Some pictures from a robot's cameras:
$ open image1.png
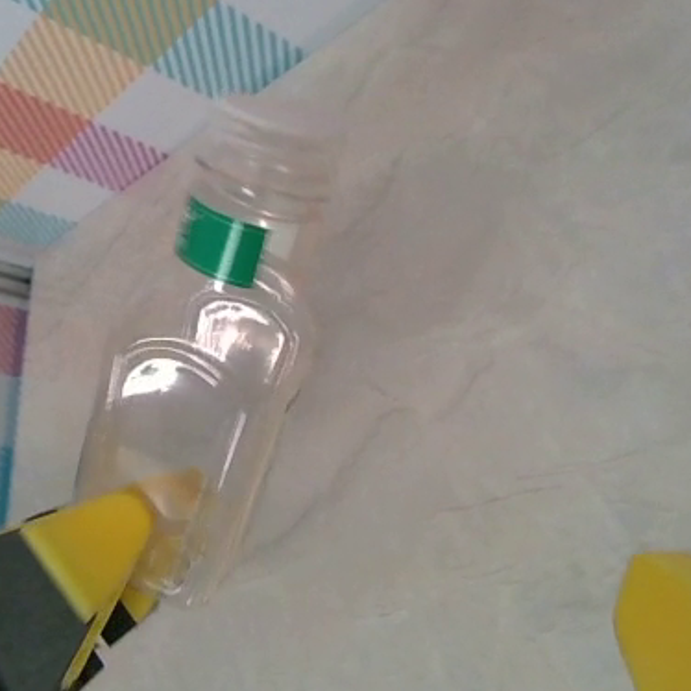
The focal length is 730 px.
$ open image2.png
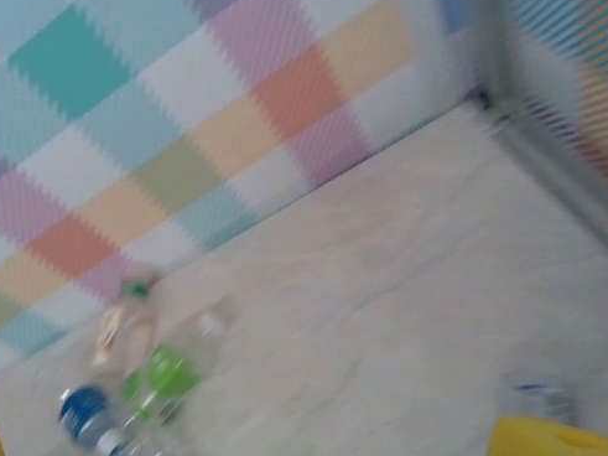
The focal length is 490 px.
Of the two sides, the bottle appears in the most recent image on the left.
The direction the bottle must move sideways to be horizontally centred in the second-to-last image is right.
